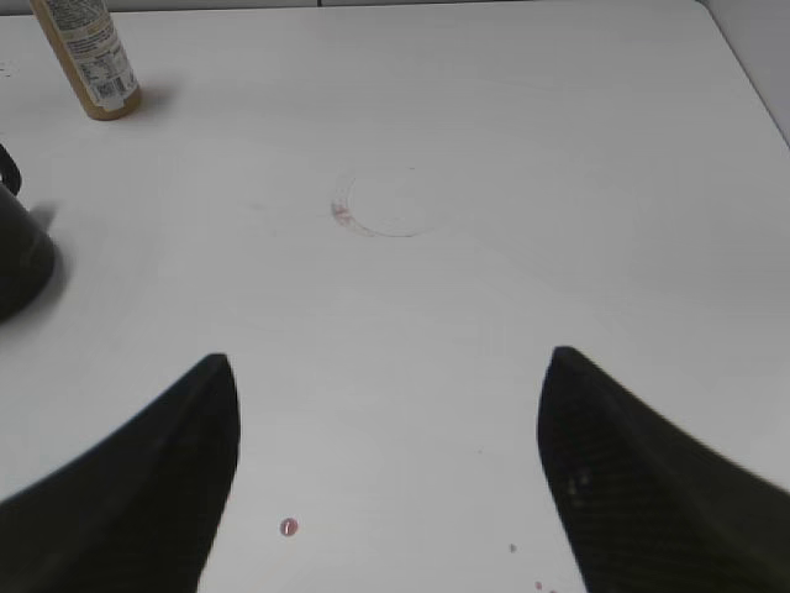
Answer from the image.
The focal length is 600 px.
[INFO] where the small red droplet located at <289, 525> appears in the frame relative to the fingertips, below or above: below
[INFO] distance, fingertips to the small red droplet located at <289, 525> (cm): 22.5
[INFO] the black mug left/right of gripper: left
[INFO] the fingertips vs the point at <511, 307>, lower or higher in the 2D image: lower
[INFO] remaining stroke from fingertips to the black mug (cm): 26.4
